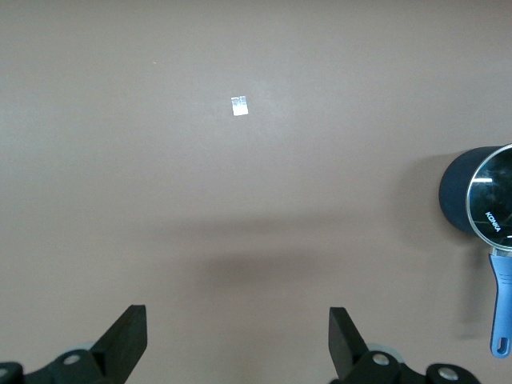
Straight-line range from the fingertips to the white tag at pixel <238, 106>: 428 millimeters.
